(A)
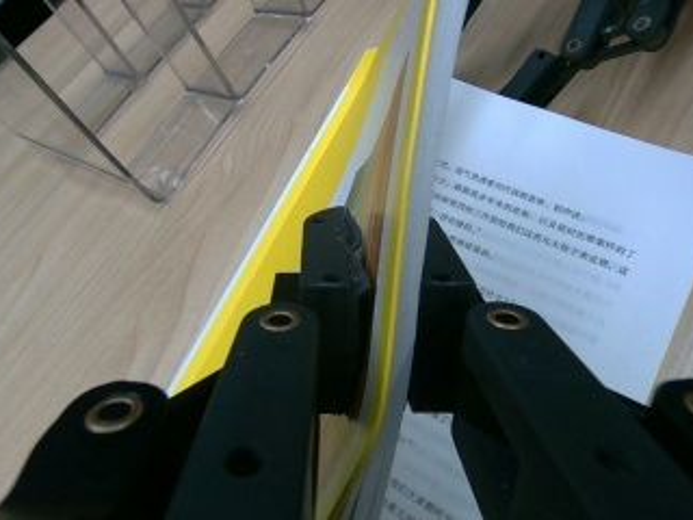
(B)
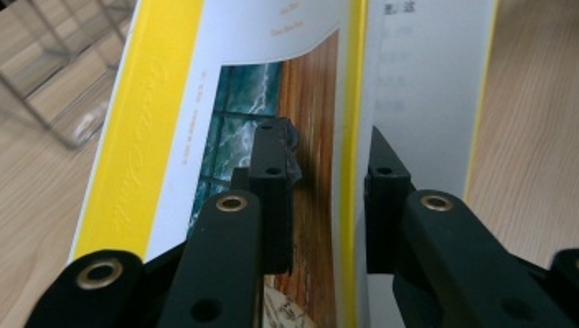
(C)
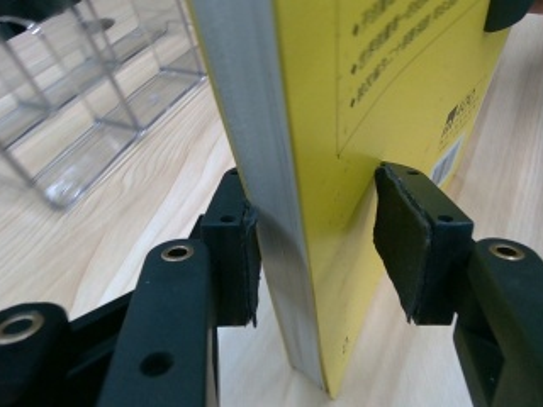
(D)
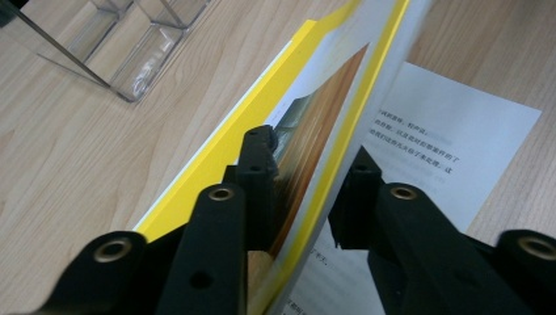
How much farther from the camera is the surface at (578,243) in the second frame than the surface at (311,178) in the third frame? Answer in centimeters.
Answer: 9.2 cm.
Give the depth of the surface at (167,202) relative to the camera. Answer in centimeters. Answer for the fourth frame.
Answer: 18.9 cm.
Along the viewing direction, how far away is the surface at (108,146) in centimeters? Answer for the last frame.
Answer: 22.8 cm.
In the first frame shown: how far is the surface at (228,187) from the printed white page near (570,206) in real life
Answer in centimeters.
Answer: 17.1 cm.
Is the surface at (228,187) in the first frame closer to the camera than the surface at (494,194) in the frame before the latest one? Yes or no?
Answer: No.
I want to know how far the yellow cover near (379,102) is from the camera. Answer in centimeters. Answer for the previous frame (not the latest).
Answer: 8.3 cm.
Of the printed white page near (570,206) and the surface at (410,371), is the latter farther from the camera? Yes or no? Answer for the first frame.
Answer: No.
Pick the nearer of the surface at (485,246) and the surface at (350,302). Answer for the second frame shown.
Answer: The surface at (485,246).
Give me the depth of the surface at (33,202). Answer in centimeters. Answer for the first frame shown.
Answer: 30.1 cm.
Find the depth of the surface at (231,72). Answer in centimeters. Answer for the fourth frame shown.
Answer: 22.1 cm.
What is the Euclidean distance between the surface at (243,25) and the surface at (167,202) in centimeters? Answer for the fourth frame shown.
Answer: 15.5 cm.
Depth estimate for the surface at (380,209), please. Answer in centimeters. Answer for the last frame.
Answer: 7.4 cm.
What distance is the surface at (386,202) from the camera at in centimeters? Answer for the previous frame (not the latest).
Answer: 9.4 cm.
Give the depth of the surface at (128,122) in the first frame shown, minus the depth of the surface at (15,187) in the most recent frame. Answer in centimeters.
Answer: 7.3 cm.
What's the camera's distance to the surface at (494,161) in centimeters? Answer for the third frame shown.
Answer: 21.3 cm.
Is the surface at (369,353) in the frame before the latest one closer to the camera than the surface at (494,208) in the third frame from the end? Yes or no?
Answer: Yes.
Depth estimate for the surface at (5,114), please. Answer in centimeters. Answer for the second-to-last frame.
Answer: 32.9 cm.
